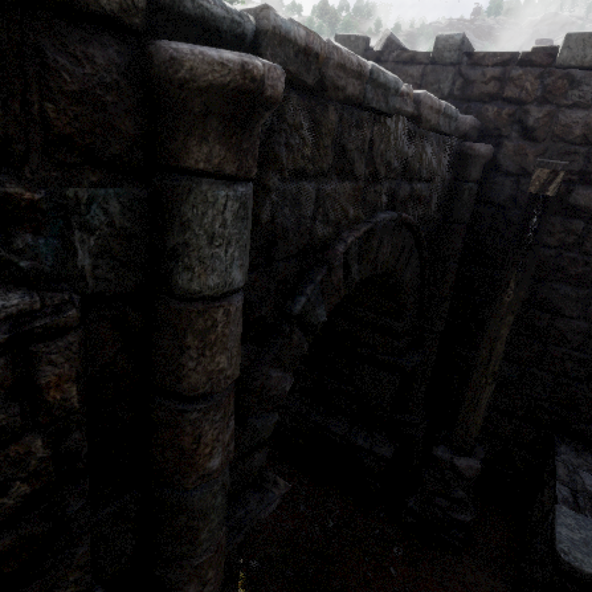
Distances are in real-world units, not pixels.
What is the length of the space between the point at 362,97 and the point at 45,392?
8.19 feet

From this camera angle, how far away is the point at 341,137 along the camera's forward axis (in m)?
2.78

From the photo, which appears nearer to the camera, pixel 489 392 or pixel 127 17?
pixel 127 17

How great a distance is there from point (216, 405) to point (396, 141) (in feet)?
8.68

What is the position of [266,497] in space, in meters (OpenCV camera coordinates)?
(-0.22, 1.46, 3.10)

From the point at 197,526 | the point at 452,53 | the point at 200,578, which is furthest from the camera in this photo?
the point at 452,53

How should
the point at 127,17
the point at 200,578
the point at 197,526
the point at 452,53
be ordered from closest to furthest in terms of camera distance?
the point at 127,17
the point at 197,526
the point at 200,578
the point at 452,53

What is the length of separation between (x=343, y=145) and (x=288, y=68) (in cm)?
83

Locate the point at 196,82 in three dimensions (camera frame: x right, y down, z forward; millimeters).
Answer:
(-353, -751, 1460)

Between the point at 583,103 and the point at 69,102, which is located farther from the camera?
the point at 583,103

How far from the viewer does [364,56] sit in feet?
19.9

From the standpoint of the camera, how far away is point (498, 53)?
17.1 ft

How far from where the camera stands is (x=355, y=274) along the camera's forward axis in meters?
3.60

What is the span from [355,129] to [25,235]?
2220mm

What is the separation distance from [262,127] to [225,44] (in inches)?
16.9

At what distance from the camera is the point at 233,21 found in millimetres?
1722

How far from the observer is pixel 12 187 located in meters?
1.26

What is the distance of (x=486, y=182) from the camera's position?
18.6ft

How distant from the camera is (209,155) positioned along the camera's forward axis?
161 centimetres

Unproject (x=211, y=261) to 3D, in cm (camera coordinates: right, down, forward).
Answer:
(-36, -15, 177)

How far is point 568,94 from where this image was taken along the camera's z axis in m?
5.00

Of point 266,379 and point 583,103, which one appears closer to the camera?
point 266,379

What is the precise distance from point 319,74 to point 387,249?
2.02 m
